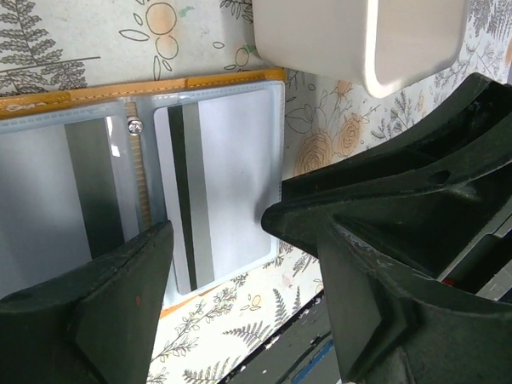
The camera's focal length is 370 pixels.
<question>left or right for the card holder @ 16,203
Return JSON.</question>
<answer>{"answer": "left"}</answer>
